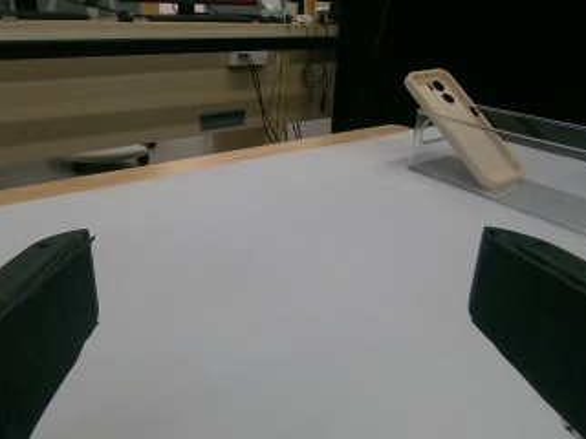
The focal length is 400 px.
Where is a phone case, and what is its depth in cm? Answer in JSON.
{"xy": [491, 161], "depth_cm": 42.8}
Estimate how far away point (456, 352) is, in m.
0.230
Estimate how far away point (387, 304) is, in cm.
26.6
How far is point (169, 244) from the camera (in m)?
0.329
